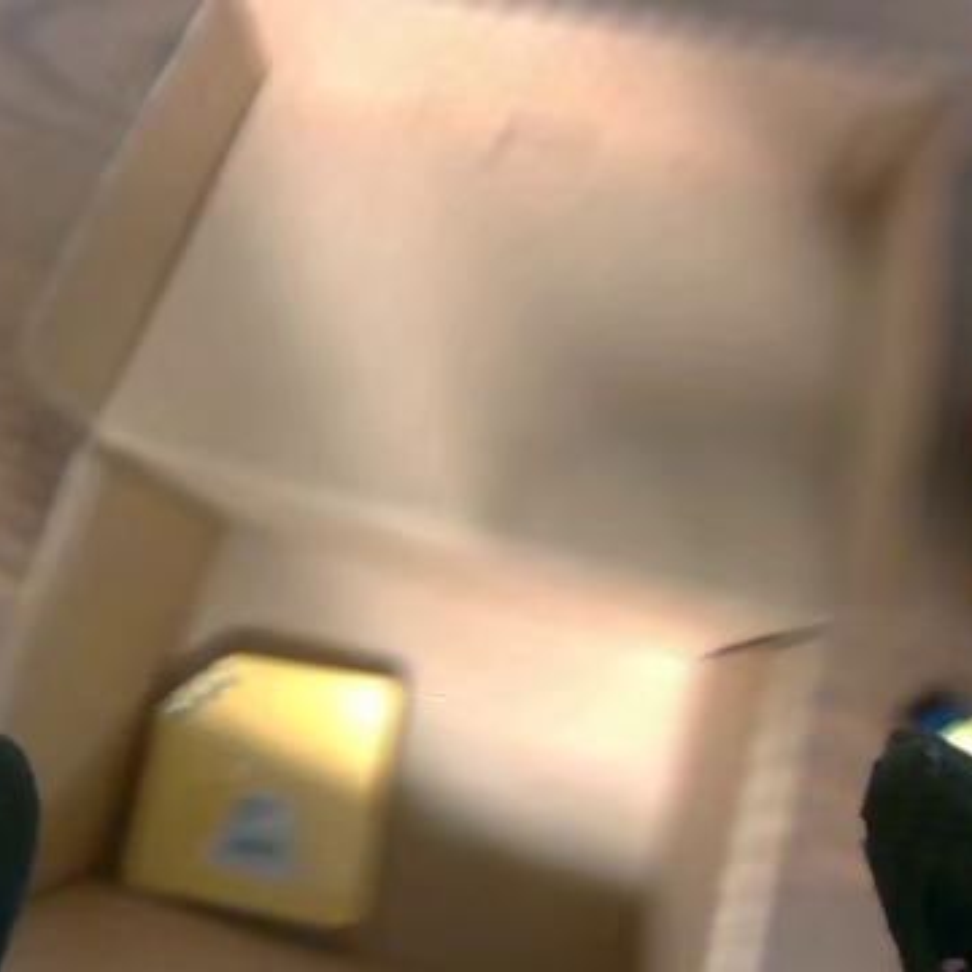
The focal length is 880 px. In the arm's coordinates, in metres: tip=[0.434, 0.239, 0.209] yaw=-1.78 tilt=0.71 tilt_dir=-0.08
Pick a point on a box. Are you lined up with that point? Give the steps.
Box: pixel (484, 336)
Spot straight below the gripper: (506, 750)
Gap right in the picture: about -0.002 m
Gap up in the picture: about 0.112 m
Picture right, in the arm's axes = (cos(yaw), sin(yaw)) = (cos(-1.78), sin(-1.78)) = (-0.208, -0.978)
Picture up, in the arm's axes = (-sin(yaw), cos(yaw)) = (0.978, -0.208)
Move = gap right * picture right + gap up * picture up = -0.002 * (-0.208, -0.978) + 0.112 * (0.978, -0.208) = (0.110, -0.021) m
Target = tip + move = (0.434, 0.239) + (0.110, -0.021) = (0.544, 0.218) m
Length of the move = sqrt(0.110^2 + (-0.021)^2) = 0.112 m
Lined up (within 0.02 m)? 0.112 >= 0.02, so no
